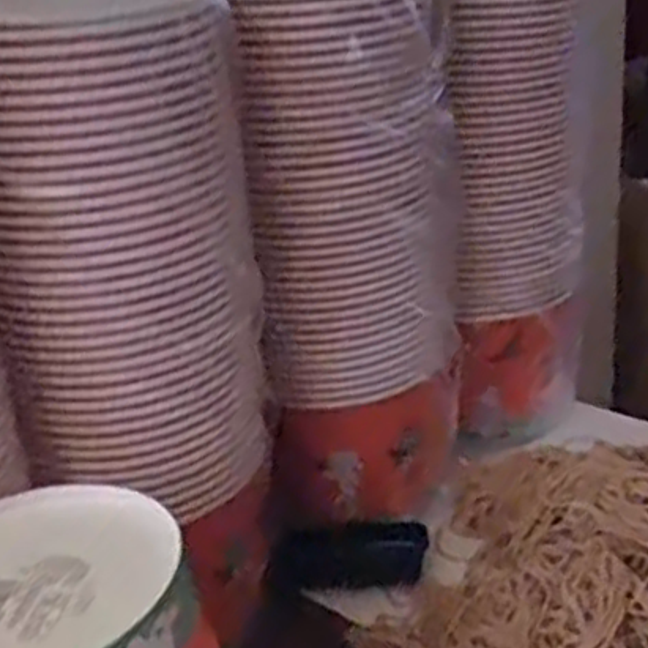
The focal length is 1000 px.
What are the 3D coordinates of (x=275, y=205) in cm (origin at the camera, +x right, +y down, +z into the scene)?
(-3.1, -7.5, 63.6)

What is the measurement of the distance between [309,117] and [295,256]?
9.7 centimetres

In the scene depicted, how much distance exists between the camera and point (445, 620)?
628mm

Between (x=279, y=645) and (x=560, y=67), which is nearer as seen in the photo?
(x=279, y=645)

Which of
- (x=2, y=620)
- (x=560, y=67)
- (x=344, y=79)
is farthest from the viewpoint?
(x=560, y=67)

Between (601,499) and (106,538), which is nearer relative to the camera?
(106,538)

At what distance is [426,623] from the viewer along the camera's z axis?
2.081 ft

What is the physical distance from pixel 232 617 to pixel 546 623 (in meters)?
0.189

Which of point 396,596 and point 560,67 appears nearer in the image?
point 396,596

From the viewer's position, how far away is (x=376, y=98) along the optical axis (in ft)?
1.952

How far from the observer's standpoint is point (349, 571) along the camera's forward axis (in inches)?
28.75

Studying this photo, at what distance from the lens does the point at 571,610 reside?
1.909 ft

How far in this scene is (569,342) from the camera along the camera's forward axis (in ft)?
2.802

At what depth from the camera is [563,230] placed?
0.813m

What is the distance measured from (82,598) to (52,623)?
0.053 feet

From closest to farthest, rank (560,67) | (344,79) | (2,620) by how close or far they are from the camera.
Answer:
(2,620) → (344,79) → (560,67)

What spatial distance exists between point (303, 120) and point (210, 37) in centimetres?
10.7

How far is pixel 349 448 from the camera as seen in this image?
728 mm

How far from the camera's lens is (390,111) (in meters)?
0.602

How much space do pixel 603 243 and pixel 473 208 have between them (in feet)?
1.109

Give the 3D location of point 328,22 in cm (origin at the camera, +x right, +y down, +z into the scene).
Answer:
(0.3, -17.4, 57.4)

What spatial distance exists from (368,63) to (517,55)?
23.1cm

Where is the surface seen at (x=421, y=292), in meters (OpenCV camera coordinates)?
(0.066, -0.021, 0.672)
